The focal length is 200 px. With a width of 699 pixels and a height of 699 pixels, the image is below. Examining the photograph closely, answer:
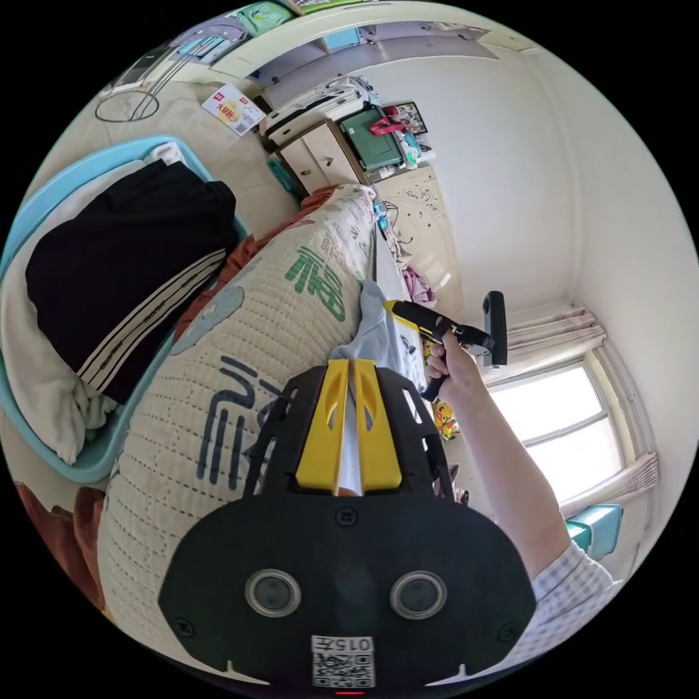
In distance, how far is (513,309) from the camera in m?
2.030

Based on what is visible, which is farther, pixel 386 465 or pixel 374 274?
pixel 374 274

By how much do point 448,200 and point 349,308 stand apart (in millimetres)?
1831

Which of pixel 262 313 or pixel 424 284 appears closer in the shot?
pixel 262 313

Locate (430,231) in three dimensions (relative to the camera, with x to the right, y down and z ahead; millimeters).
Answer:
(693, -1104, 1555)

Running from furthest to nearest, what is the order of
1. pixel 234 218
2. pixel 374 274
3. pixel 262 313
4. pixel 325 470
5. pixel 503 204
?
pixel 503 204
pixel 374 274
pixel 234 218
pixel 262 313
pixel 325 470

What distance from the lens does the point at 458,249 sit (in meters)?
1.662

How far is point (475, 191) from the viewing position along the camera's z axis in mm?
1218

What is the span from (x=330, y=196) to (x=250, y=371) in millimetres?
1144

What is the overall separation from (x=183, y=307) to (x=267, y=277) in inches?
7.46

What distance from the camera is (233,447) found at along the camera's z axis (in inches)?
3.39

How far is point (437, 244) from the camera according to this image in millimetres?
1643

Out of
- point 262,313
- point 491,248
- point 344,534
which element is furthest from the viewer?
point 491,248

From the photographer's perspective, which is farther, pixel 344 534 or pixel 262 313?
pixel 262 313

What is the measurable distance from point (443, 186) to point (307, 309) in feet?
6.202

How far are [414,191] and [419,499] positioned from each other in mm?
1910

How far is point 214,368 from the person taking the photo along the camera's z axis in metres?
0.101

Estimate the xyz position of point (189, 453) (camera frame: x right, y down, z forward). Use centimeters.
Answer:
(-7.6, 4.5, 7.1)

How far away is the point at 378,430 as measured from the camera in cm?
7.8

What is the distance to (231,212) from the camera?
28.5 cm

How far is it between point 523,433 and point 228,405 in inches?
91.82

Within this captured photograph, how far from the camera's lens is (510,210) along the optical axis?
1.249 m

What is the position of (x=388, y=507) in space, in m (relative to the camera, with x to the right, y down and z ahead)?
(0.010, 0.042, 0.047)
